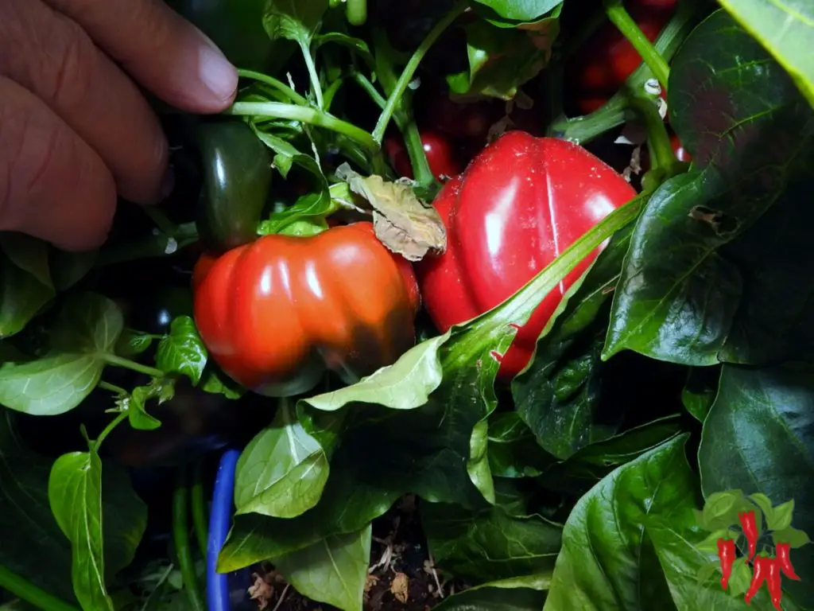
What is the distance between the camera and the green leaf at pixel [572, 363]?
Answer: 25.8 centimetres
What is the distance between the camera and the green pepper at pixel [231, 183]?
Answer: 25.9 centimetres
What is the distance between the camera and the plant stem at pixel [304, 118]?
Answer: 25.9 centimetres
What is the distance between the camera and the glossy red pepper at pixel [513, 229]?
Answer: 25.5 centimetres
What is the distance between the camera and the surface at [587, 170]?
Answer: 26.0 centimetres
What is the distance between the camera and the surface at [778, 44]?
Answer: 16.4 centimetres
